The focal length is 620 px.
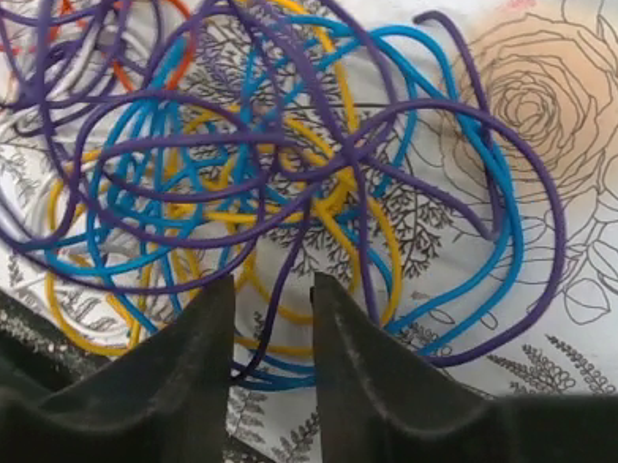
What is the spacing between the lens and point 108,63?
16.2 cm

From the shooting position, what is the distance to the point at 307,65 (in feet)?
0.47

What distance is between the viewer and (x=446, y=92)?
13.8 cm

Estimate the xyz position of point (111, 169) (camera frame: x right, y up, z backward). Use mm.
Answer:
(-51, 16, -157)

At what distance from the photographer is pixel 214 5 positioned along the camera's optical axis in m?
0.15

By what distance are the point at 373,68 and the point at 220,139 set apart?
0.128ft

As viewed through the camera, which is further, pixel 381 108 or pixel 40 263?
pixel 40 263

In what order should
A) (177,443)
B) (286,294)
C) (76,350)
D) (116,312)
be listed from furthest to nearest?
1. (76,350)
2. (116,312)
3. (286,294)
4. (177,443)

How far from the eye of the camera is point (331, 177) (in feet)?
0.47

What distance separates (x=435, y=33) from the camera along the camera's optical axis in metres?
0.14

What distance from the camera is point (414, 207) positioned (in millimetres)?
144

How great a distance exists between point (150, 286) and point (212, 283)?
37 mm

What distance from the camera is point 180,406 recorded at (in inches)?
2.95

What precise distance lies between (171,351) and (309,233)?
0.07 meters

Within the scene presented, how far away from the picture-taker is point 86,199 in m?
0.16

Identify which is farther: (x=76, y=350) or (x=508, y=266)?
(x=76, y=350)

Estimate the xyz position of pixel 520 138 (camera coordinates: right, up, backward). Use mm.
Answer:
(45, 20, -132)

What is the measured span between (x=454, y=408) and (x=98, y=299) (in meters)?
0.14

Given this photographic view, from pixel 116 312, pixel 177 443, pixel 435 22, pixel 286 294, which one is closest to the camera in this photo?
pixel 177 443

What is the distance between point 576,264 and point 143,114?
10.7 cm

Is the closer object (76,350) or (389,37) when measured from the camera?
(389,37)

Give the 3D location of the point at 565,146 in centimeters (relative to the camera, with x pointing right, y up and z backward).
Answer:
(5.3, 1.8, -13.1)

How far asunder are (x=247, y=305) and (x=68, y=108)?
0.07 m
